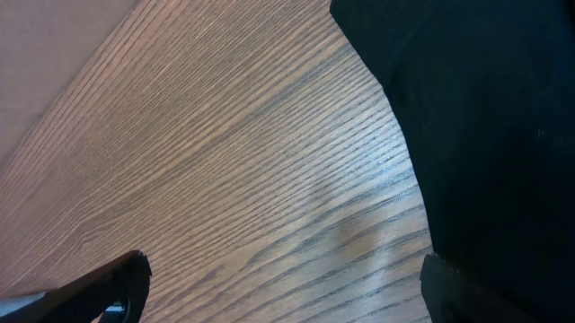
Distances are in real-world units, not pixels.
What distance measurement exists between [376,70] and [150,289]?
0.249m

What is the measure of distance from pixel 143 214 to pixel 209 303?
0.099 metres

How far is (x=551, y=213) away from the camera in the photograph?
0.125m

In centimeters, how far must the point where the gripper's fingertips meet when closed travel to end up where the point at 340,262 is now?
9.3

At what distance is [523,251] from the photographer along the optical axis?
0.424ft

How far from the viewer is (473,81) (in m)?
0.138

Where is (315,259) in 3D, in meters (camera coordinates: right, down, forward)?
(0.020, 0.063, 0.184)

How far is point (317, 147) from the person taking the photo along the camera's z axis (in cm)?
18.6

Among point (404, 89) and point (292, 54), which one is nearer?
point (404, 89)

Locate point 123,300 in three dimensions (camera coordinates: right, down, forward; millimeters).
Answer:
(-45, 39, 81)

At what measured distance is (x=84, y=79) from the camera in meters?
0.308

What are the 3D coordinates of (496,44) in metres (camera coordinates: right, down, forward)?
(0.097, -0.053, 0.132)

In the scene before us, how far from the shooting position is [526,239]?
129 mm

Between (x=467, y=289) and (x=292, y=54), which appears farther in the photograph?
(x=292, y=54)

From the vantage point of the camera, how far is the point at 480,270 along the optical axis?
0.137m

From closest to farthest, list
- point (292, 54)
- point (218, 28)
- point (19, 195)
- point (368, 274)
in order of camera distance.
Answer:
point (368, 274) < point (292, 54) < point (218, 28) < point (19, 195)

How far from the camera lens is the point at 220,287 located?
0.216 meters

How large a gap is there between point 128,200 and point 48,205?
14.2cm

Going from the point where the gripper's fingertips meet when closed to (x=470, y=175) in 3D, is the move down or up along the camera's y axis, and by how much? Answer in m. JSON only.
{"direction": "up", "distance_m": 0.028}

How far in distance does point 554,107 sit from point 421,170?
6.0 centimetres

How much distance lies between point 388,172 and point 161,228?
19.0 centimetres

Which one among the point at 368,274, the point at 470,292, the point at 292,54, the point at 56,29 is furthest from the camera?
the point at 56,29

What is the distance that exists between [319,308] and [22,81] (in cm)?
35.6

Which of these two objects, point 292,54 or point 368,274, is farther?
point 292,54

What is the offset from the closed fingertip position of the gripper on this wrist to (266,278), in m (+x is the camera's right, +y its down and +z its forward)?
(-0.012, 0.046, 0.104)

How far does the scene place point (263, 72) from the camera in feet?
0.678

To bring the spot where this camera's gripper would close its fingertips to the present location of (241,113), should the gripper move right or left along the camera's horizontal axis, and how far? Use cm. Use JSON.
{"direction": "left", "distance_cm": 3.2}
